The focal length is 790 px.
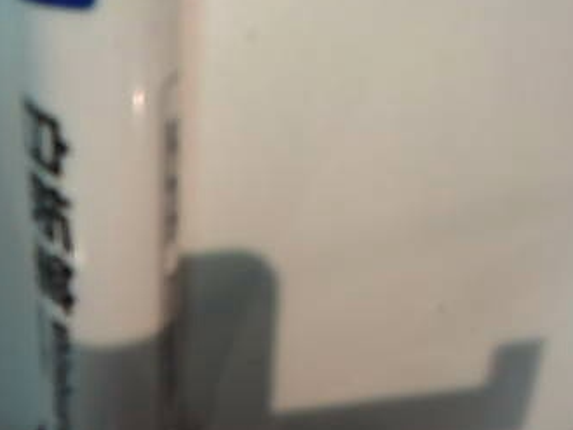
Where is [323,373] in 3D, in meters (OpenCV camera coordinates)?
(0.005, 0.021, 0.107)

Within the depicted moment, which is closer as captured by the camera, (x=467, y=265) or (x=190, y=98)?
(x=190, y=98)

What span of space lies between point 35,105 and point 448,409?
7.4cm

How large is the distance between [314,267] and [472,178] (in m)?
0.022

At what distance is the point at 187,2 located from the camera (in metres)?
0.077

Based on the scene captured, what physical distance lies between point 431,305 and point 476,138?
24 mm

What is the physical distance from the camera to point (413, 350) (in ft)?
0.358

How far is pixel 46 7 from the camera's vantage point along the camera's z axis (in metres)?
0.066

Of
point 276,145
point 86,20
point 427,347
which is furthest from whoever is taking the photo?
point 427,347

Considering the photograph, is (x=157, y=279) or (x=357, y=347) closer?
(x=157, y=279)

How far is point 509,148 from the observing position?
0.317ft

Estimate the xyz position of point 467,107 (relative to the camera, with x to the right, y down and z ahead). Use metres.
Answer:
(0.020, -0.012, 0.092)

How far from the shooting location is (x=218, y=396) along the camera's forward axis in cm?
10.4

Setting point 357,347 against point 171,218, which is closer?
point 171,218

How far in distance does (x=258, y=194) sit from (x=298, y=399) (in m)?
0.032

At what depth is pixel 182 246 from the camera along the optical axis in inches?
3.56

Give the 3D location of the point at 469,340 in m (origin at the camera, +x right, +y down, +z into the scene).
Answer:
(0.024, 0.016, 0.111)

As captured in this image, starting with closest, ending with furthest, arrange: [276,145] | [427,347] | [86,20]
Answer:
[86,20]
[276,145]
[427,347]

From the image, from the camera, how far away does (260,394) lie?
0.347 ft

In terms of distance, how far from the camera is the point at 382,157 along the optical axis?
3.64 inches

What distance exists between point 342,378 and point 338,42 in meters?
0.047

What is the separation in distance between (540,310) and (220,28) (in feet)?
0.197

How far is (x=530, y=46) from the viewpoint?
9.0cm
